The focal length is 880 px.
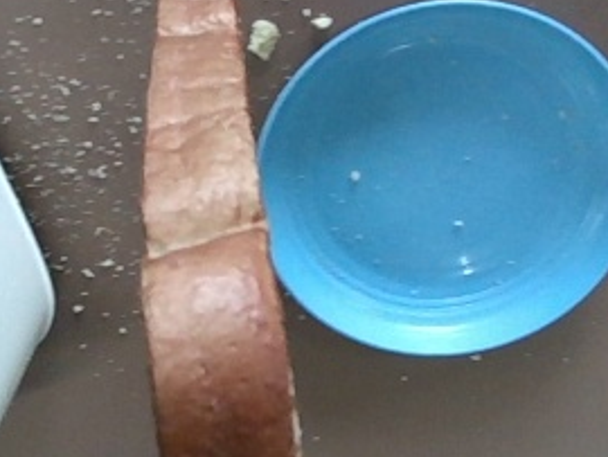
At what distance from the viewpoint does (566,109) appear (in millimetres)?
435

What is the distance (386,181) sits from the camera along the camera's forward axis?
0.457m

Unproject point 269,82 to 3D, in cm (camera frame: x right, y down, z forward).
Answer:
(-1.8, -7.4, 43.6)

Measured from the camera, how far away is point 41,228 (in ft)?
1.541

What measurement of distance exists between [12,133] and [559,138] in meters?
0.280

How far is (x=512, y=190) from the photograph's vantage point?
1.510ft

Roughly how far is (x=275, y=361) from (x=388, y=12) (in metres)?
0.306

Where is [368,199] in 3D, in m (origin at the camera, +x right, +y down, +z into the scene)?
(0.034, -0.016, 0.462)

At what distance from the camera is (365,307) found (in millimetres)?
486

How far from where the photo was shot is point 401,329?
0.484 metres

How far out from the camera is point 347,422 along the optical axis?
53.7 centimetres

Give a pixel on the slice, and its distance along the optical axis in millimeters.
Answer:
[212,262], 117 millimeters

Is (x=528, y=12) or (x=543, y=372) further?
(x=543, y=372)

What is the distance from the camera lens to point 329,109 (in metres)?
0.432

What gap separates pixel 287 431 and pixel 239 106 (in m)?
0.053

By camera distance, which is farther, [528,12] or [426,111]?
[426,111]

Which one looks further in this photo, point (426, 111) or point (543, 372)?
point (543, 372)

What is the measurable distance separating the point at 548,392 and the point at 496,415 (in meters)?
0.034
